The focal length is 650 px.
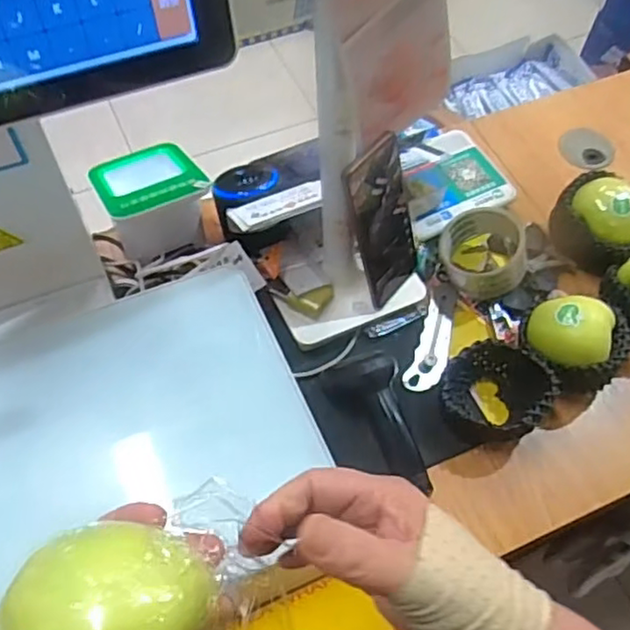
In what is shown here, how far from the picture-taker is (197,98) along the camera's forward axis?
2216 mm

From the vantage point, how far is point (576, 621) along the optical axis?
0.296 m

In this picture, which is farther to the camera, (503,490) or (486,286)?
(486,286)

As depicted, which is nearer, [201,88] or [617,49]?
[617,49]

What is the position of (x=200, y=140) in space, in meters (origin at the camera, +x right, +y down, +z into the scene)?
(-0.412, -0.625, 2.320)

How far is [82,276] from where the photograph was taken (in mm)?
611

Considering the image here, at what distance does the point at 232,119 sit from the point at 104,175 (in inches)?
69.65

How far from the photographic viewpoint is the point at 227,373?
53.3 cm

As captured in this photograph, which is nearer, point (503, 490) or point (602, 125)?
point (503, 490)

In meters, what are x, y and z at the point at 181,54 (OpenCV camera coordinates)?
(-0.075, -0.146, 0.364)

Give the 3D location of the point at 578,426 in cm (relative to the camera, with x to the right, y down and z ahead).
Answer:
(26.0, 11.1, 64.3)

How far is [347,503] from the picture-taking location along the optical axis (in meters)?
0.311

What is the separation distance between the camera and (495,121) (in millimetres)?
870

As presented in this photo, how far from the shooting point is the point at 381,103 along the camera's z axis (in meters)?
0.544

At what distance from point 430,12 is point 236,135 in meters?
1.941

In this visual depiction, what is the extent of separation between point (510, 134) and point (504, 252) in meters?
0.209

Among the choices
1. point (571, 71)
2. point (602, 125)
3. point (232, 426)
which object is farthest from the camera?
point (571, 71)

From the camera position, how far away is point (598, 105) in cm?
86.5

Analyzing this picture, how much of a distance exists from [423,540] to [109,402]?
319 millimetres

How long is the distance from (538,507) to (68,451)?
416 millimetres

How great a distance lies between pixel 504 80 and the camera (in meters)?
0.951

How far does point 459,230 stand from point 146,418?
1.312 feet

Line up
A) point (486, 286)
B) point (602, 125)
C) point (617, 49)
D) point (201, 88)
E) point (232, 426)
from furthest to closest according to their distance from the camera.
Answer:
point (201, 88) → point (617, 49) → point (602, 125) → point (486, 286) → point (232, 426)
